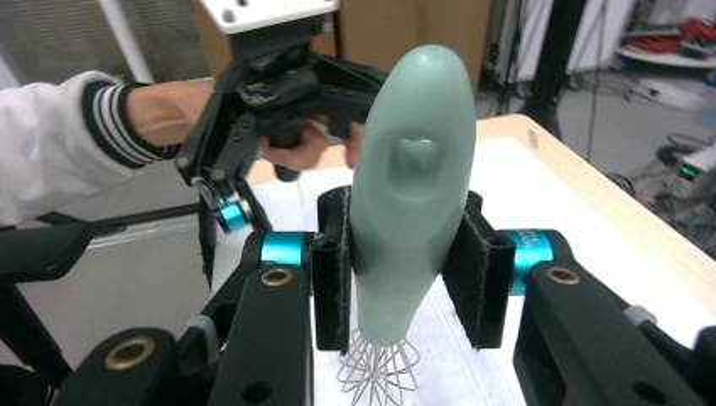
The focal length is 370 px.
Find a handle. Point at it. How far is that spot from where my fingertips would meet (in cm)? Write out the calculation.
Where the fingertips would meet: at (386, 223), depth ≈ 11.2 cm
Handle: at (409, 210), depth ≈ 8.0 cm
Forward = object depth − fingertip depth = 8.0 − 11.2 = -3.2 cm
Right of the fingertips ≈ 0.2 cm
Down from the fingertips ≈ -0.5 cm
Distance = √(forward² + right² + down²) = √((-3.2)² + 0.2² + (-0.5)²) = 3.2 cm
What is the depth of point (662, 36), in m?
2.264
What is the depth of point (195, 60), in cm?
227.7
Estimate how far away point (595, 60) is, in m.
2.172
